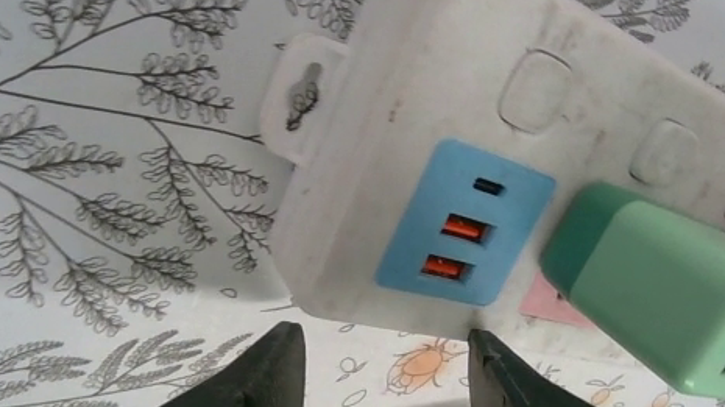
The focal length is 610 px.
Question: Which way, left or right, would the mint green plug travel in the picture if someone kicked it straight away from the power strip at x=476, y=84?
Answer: right

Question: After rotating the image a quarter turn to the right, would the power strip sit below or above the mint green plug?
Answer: above

